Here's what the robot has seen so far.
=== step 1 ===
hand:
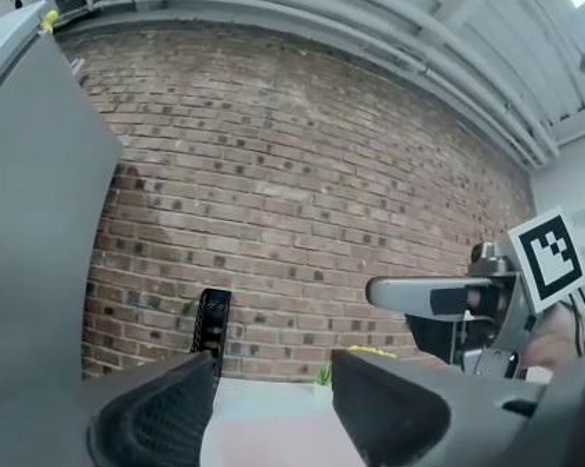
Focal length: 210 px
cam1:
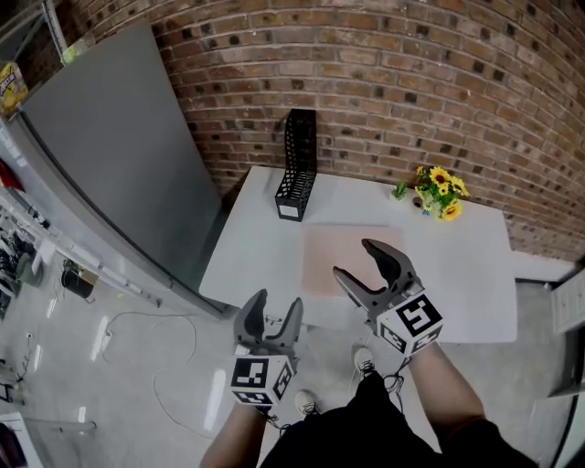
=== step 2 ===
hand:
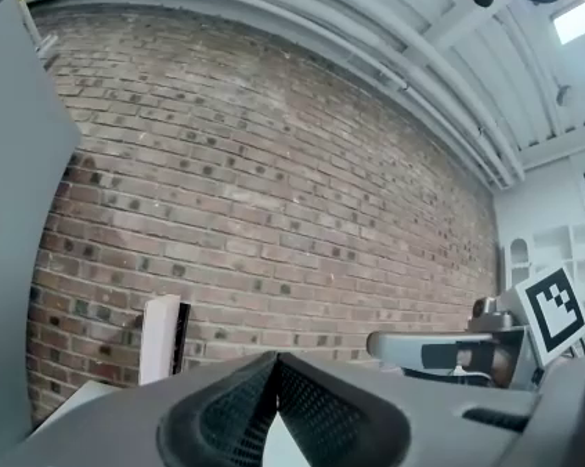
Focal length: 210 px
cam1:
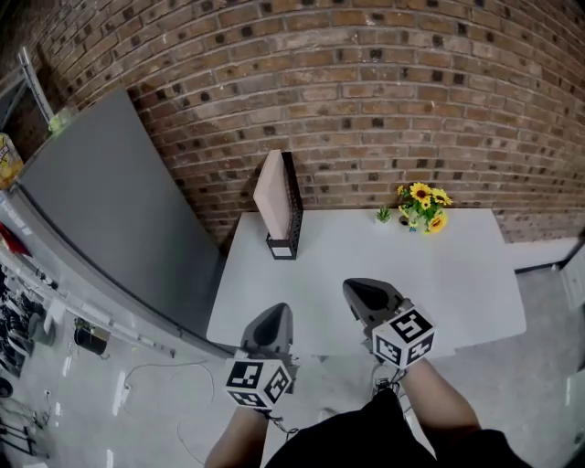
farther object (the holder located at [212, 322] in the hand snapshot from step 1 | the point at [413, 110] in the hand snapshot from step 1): point at [413, 110] in the hand snapshot from step 1
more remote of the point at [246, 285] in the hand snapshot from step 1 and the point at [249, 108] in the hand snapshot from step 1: point at [249, 108] in the hand snapshot from step 1
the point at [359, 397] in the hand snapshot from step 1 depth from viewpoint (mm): 68
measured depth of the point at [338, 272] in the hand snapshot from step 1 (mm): 783
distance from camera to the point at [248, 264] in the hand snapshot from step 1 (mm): 699
